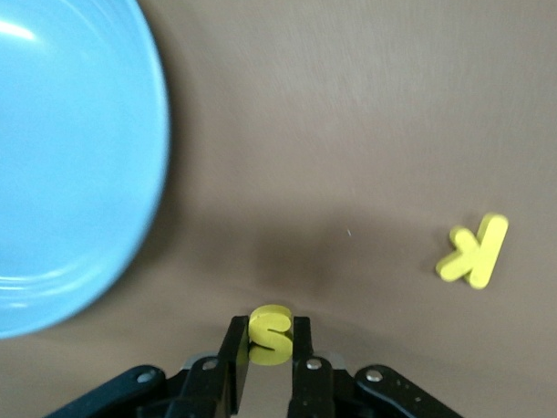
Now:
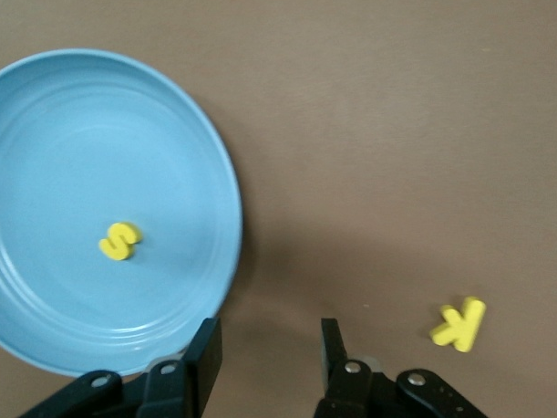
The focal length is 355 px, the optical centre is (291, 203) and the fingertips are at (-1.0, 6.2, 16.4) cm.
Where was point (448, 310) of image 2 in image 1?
[460, 233]
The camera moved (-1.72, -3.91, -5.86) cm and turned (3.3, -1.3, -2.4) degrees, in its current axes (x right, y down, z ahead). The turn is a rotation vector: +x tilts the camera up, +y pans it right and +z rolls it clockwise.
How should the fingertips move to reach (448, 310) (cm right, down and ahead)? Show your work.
In image 1: (460, 233)
Lens distortion: small
Corrected for the turn = (460, 233) rotated by (-3.3, 1.3, 2.4) degrees = (469, 262)
Parallax in y = 262 − 310 = -48 px
Pixels from centre = 262 − 203 = 59 px
Depth = (focal length × move down − pixels from centre × move ahead) ÷ parallax = (355 × (-3.91) − 59 × (-5.86)) ÷ (-48) = (-1388.05 − (-345.74)) ÷ (-48) = -1042.31 ÷ (-48) = 21.7 cm
Right of the camera = (x − centre x) × depth ÷ focal length = (448 − 291) × 21.7 ÷ 355 = 9.6 cm
Down from the camera = (y − centre y) × depth ÷ focal length = (310 − 203) × 21.7 ÷ 355 = 6.5 cm
Offset = (right, down, depth) − fingertips = (9.6, 6.5, 21.7) − (-1.0, 6.2, 16.4) = (10.6, 0.3, 5.3) cm
Would closing now pinch that exact spot? no
